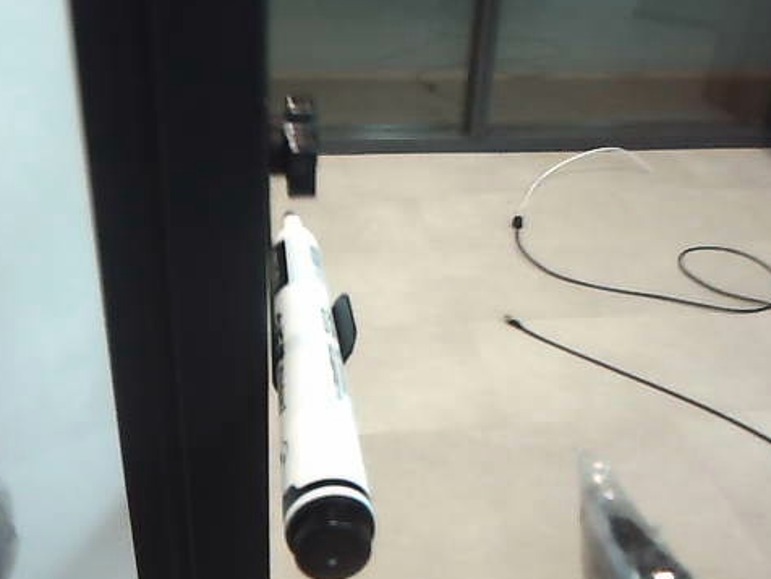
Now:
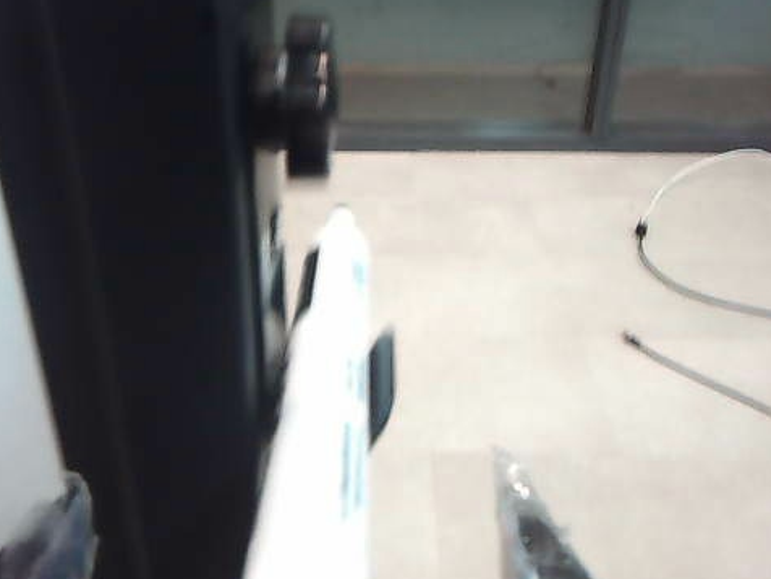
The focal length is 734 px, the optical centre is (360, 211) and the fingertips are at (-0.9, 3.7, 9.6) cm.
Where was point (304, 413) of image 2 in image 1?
[304, 339]
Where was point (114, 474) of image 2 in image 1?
[174, 396]
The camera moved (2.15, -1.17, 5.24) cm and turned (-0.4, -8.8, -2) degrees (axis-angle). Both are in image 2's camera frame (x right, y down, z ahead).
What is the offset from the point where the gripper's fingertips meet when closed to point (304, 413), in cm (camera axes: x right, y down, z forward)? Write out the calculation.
Match in image 1: (304, 339)
Lens distortion: small
Corrected for the turn = (304, 339) rotated by (0.4, 8.8, 2) degrees = (413, 334)
Shift in x = 413 - 304 = 109 px
Pixels from centre = 413 - 360 = 53 px
Depth = (focal length × move right - pixels from centre × move ahead) / shift = (734 × 2.15 - 53 × 5.24) / 109 = (1578.1 - 277.72) / 109 = 1300.38 / 109 = 11.9 cm
Right of the camera = (x - centre x) × depth / focal length = (304 - 360) × 11.9 / 734 = -0.9 cm
Down from the camera = (y - centre y) × depth / focal length = (413 - 211) × 11.9 / 734 = 3.3 cm
From the fingertips = (right, down, depth) - fingertips = (-0.9, 3.3, 11.9) - (-0.9, 3.7, 9.6) = (0.0, -0.4, 2.3) cm
Is that point where the fingertips would close? no
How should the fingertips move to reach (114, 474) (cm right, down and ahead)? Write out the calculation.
Match in image 1: (174, 396)
Lens distortion: small
Corrected for the turn = (174, 396) rotated by (0.4, 8.8, 2) degrees = (285, 381)
Shift in x = 285 - 114 = 171 px
Pixels from centre = 285 - 360 = -75 px
Depth = (focal length × move right - pixels from centre × move ahead) / shift = (734 × 2.15 - (-75) × 5.24) / 171 = (1578.1 - (-393)) / 171 = 1971.1 / 171 = 11.5 cm
Right of the camera = (x - centre x) × depth / focal length = (114 - 360) × 11.5 / 734 = -3.9 cm
Down from the camera = (y - centre y) × depth / focal length = (474 - 211) × 11.5 / 734 = 4.1 cm
From the fingertips = (right, down, depth) - fingertips = (-3.9, 4.1, 11.5) - (-0.9, 3.7, 9.6) = (-3.0, 0.4, 1.9) cm
Is that point where the fingertips would close? maybe
